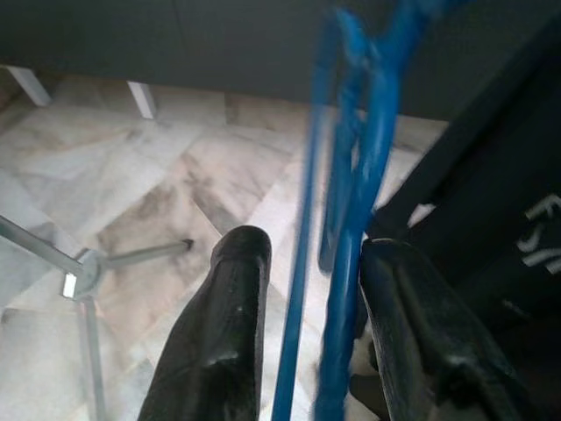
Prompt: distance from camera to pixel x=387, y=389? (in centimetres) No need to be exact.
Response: 7 centimetres

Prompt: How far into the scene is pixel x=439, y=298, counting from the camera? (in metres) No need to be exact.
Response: 0.07 metres

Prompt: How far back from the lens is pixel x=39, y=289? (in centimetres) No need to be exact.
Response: 86 centimetres

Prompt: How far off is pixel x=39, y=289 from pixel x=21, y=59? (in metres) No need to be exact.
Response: 0.60 metres

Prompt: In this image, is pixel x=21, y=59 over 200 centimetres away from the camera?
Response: no

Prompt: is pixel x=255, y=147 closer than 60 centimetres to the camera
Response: no

